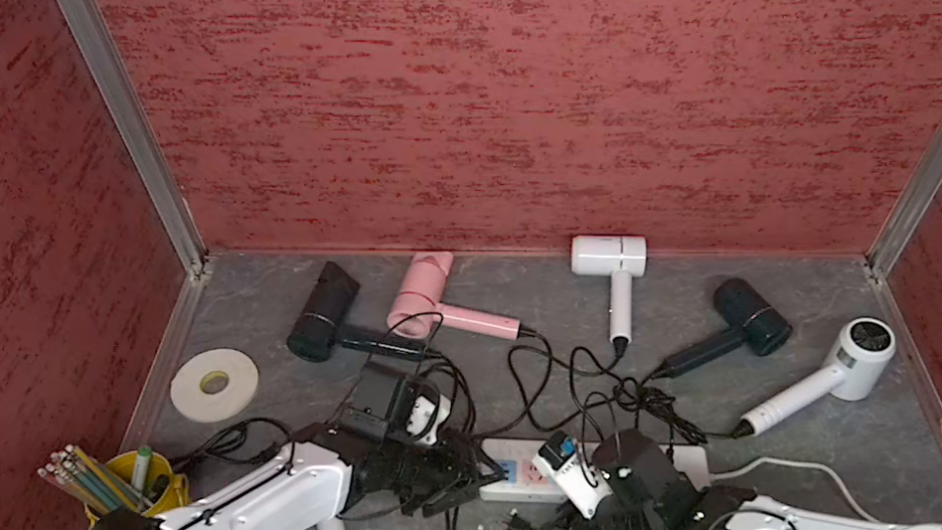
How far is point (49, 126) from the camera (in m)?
0.88
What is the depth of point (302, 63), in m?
0.99
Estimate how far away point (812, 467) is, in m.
0.98
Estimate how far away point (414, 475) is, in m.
0.77
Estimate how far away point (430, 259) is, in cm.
117.2
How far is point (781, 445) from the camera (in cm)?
100.8
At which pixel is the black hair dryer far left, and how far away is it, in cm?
(318, 331), 106.6 cm
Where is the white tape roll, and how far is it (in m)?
(214, 385), 1.058 m
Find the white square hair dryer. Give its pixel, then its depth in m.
(621, 258), 1.155 m
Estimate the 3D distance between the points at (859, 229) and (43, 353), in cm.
122.6
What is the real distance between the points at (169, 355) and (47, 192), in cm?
34.0
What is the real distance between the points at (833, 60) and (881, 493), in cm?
59.1
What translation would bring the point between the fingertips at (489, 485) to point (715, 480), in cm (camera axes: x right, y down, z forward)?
29.8, 1.2, 8.1
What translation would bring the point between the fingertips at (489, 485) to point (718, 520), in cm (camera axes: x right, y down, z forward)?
20.9, -2.2, -23.5
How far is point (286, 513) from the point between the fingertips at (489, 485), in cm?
34.8
